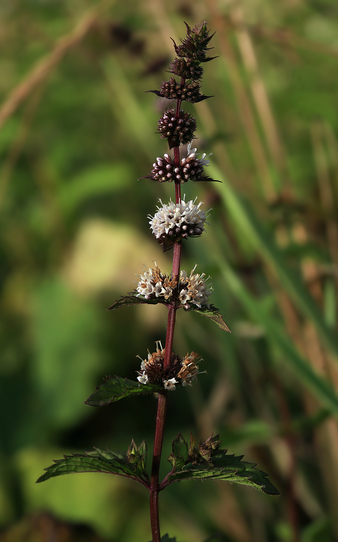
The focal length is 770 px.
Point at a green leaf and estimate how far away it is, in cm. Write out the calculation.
Pixel: (213, 465)
Edge pixels: (169, 456), (278, 491)
Size in the image = √((278 - 169)² + (491 - 456)²) = 114 px
Physical size ≈ 3.5 cm
Distance from the camera = focal length · physical size / size in the image = 770 · 3.5 / 114 = 23.6 cm
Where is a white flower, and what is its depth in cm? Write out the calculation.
Pixel: (178, 219)
Edge pixels: (149, 223), (209, 215)
Size in the image = √((209 - 149)² + (223 - 215)²) = 61 px
Physical size ≈ 1.7 cm
Distance from the camera = focal length · physical size / size in the image = 770 · 1.7 / 61 = 21.5 cm
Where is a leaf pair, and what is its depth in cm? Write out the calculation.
Pixel: (179, 463)
Edge pixels: (45, 469), (265, 474)
Size in the image = √((265 - 45)² + (474 - 469)²) = 220 px
Physical size ≈ 6.6 cm
Distance from the camera = focal length · physical size / size in the image = 770 · 6.6 / 220 = 23.1 cm
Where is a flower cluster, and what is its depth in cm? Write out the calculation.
Pixel: (174, 290)
Edge pixels: (138, 282), (211, 292)
Size in the image = √((211 - 138)² + (292 - 282)²) = 74 px
Physical size ≈ 2.2 cm
Distance from the camera = focal length · physical size / size in the image = 770 · 2.2 / 74 = 22.9 cm
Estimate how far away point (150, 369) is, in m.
0.231
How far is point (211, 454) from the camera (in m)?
0.230
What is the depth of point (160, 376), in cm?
22.9
